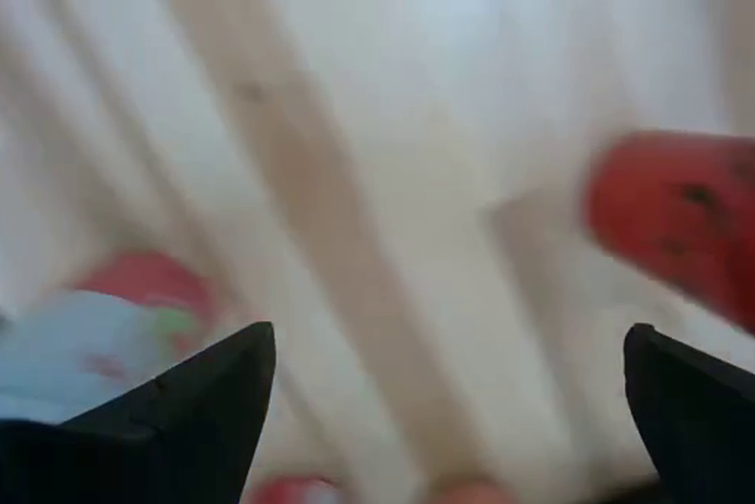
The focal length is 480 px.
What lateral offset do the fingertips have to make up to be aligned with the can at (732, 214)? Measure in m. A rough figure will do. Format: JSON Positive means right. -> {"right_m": 0.09}
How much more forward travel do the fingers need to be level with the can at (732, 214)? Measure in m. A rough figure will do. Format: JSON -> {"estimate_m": 0.04}
